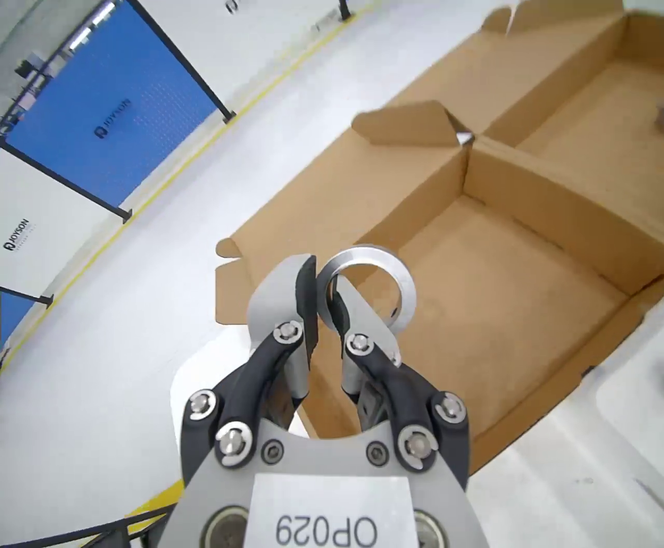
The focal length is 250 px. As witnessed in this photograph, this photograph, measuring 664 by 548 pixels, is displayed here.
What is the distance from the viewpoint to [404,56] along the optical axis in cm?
159.7

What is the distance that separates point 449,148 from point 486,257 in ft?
0.43

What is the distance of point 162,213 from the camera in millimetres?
2034

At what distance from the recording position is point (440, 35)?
1540 mm

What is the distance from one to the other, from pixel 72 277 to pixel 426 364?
3.26 meters

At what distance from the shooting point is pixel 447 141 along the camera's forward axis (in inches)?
10.97

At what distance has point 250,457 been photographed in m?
0.06

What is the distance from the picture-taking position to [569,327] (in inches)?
8.56

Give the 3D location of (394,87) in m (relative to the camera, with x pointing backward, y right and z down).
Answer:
(-1.512, 0.457, -1.200)

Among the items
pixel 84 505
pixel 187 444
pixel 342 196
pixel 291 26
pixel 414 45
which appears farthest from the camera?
pixel 291 26

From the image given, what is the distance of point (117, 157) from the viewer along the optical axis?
2.02m

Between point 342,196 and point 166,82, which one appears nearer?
point 342,196

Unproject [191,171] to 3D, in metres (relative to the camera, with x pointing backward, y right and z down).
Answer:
(-2.121, -1.139, -0.934)

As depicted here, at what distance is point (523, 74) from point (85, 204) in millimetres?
2999

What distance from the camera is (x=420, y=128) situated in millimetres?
306

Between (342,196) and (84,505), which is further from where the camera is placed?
(84,505)

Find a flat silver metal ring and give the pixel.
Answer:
(410, 298)

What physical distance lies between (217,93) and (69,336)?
244.8cm
